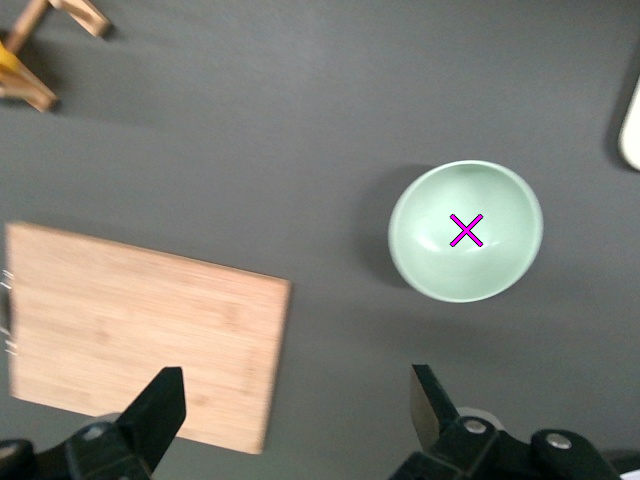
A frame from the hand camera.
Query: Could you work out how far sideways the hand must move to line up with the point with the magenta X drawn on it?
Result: Right: 15.8 centimeters
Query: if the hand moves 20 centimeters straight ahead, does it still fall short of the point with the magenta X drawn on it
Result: Yes
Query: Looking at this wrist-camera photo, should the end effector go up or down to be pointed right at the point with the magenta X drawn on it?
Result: Up
